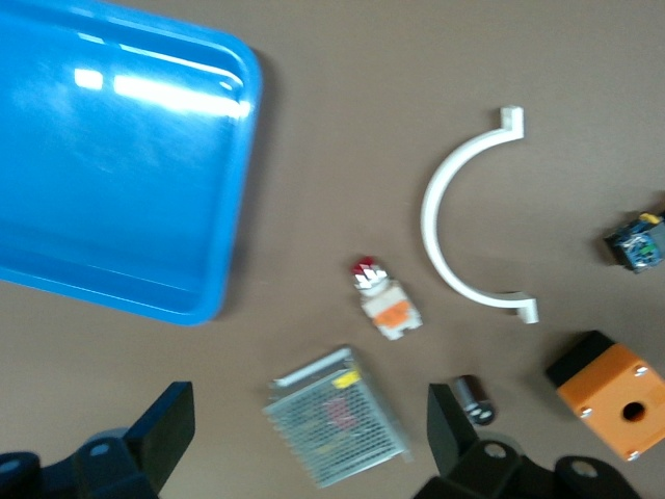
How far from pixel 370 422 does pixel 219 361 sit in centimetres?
17.0

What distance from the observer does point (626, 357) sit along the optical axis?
357mm

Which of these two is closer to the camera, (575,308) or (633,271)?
(633,271)

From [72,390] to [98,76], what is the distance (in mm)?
336

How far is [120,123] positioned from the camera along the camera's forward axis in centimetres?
37.4

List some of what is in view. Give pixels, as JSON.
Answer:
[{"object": "mesh box", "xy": [338, 431]}]

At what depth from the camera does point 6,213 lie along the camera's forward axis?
15.79 inches

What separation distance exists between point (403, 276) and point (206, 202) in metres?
0.205

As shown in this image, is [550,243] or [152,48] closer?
[152,48]

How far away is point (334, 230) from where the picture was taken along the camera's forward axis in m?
0.389

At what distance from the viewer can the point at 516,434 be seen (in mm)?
433

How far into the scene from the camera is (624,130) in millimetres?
353

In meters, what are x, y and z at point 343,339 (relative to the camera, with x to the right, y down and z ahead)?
(0.008, 0.088, 0.416)

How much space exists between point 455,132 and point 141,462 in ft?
1.122

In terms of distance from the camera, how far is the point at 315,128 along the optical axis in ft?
1.202

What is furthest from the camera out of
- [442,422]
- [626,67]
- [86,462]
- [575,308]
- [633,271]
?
[575,308]

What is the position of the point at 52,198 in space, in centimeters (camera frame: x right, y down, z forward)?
(-28.0, -5.5, 39.5)

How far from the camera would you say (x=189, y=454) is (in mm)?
462
